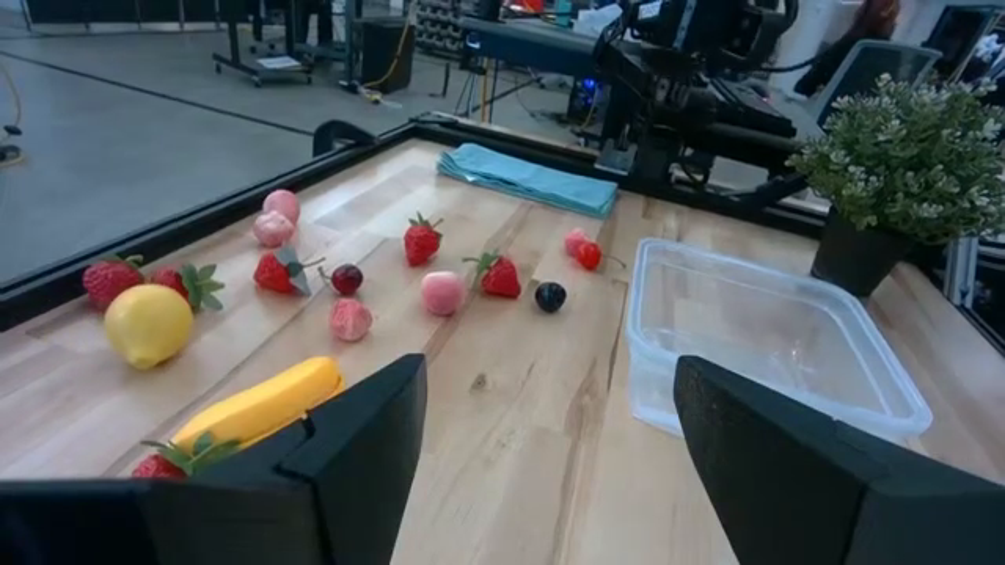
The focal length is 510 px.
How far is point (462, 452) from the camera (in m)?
0.291
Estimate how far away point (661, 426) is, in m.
0.328
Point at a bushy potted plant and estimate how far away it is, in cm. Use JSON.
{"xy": [909, 157], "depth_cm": 45.9}
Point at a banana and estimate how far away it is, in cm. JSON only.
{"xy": [258, 404], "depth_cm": 25.6}
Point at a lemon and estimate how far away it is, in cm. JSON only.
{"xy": [149, 327], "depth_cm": 30.4}
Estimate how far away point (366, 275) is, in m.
0.437
